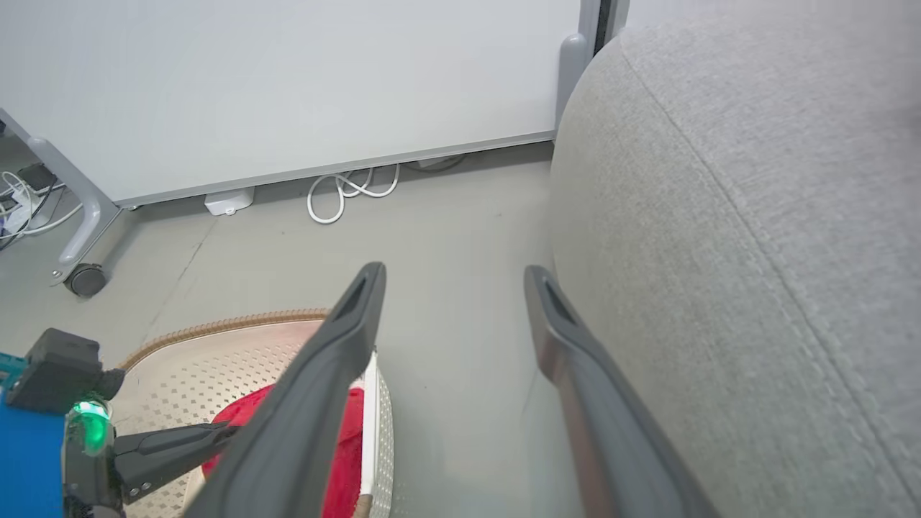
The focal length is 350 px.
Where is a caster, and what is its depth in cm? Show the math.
Location: (85, 279)
Edges: (76, 294), (98, 265)
Apparent span = √((98 − 76)² + (294 − 265)²) = 36 px
Physical span ≈ 6.5 cm
Distance from the camera = focal length × physical span ÷ apparent span = 350 × 6.5 ÷ 36 = 63.2 cm
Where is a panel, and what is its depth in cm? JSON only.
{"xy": [288, 87], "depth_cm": 55.3}
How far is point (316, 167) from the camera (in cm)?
67.1
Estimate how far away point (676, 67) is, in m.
0.220
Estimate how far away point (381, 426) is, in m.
0.294
